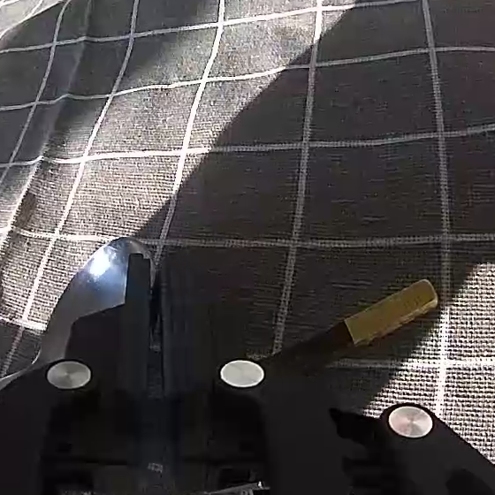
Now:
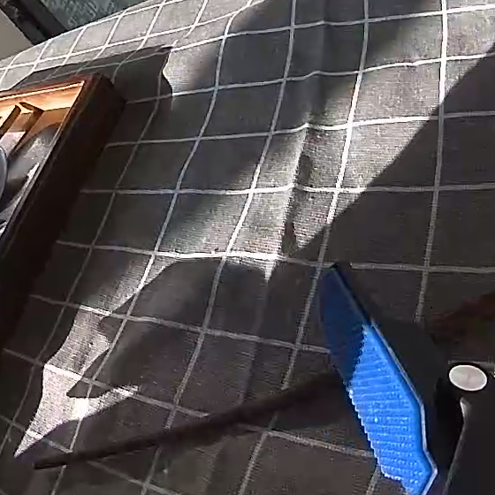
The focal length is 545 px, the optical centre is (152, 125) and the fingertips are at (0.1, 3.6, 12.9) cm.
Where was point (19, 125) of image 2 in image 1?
out of view
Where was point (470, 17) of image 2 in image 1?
[249, 29]
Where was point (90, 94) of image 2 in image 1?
out of view
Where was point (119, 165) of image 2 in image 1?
out of view
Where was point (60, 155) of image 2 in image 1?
out of view
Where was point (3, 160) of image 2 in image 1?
out of view
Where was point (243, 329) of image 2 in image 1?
out of view
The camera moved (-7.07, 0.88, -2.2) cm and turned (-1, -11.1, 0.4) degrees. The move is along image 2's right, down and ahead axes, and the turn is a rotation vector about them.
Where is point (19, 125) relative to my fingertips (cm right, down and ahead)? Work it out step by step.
Match in image 1: out of view, so can't triangulate
Depth ~ 37.0 cm
Right of the camera ~ -9.2 cm
Down from the camera ~ 0.0 cm
From the fingertips = (right, down, depth) - fingertips = (-9.2, 0.0, 37.0) - (0.1, 3.6, 12.9) = (-9.3, -3.6, 24.1) cm
Between the fingers? no
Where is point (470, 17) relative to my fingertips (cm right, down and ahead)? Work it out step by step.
Match in image 1: (249, 29)
Lens distortion: too large to triangulate
Depth ~ 21.7 cm
Right of the camera ~ 14.7 cm
Down from the camera ~ -5.0 cm
From the fingertips = (right, down, depth) - fingertips = (14.7, -5.0, 21.7) - (0.1, 3.6, 12.9) = (14.6, -8.6, 8.8) cm
Between the fingers? no
